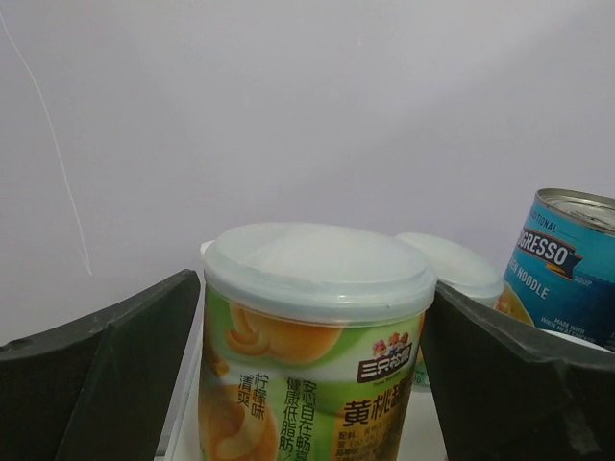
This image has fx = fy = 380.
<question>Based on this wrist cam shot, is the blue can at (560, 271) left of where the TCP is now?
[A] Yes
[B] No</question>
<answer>B</answer>
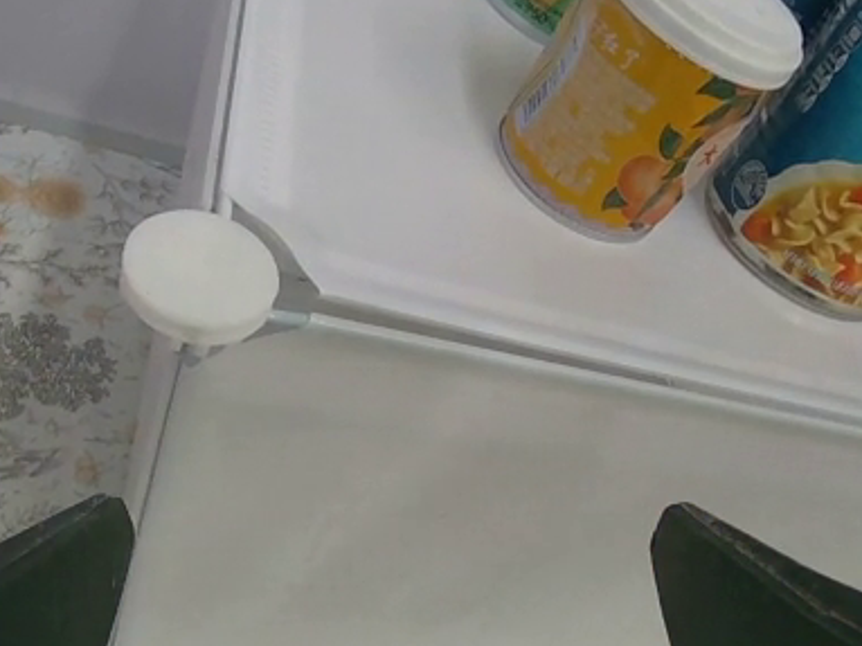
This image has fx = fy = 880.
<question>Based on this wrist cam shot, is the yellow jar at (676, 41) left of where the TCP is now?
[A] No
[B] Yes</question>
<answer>A</answer>
